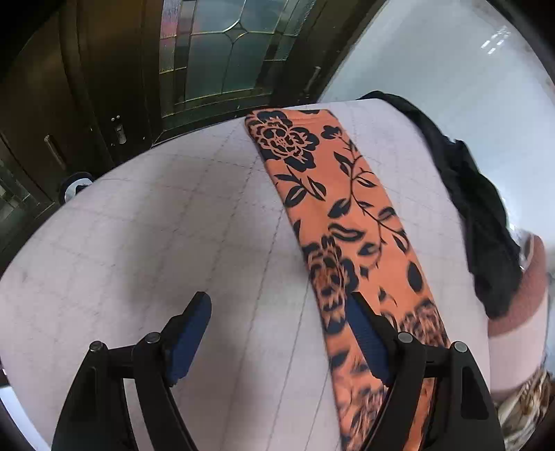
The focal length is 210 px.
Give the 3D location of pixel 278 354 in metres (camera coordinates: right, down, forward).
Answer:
(0.001, 0.074, 0.124)

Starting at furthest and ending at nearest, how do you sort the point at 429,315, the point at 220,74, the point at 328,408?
the point at 220,74 > the point at 429,315 > the point at 328,408

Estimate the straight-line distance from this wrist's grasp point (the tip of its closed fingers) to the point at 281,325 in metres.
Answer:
0.02

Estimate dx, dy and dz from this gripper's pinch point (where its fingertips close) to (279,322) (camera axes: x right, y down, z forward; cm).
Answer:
(0.2, 1.9, 0.1)

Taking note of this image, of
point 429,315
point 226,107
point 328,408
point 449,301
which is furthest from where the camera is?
point 226,107

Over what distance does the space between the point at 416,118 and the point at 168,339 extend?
0.46 meters

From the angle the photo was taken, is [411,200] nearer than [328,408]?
No

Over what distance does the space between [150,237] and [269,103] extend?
641 mm

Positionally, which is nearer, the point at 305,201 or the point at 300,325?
the point at 300,325

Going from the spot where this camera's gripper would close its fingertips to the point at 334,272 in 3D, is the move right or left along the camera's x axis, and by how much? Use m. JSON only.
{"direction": "right", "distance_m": 0.042}

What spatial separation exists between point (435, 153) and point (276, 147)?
303 millimetres

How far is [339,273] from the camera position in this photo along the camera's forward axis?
152mm

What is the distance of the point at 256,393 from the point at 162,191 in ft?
0.49

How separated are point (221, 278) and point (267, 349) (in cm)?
5.4

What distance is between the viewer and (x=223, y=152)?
0.16 meters

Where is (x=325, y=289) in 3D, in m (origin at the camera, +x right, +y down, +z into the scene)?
(0.034, 0.036, 0.146)

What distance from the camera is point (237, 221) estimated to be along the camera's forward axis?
5.73 inches

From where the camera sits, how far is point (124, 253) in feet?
0.36

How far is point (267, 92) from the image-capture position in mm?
541

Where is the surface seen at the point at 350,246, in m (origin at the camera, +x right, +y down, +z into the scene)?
(0.058, 0.005, 0.162)

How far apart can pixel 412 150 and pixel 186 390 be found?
0.39m

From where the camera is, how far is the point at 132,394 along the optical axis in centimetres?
8.2

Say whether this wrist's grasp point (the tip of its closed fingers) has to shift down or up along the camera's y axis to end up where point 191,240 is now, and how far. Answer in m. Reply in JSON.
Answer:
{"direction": "up", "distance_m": 0.034}

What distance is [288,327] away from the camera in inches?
5.21

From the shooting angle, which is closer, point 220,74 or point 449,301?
point 449,301

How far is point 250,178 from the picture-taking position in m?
0.16

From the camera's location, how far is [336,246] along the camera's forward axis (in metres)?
0.16
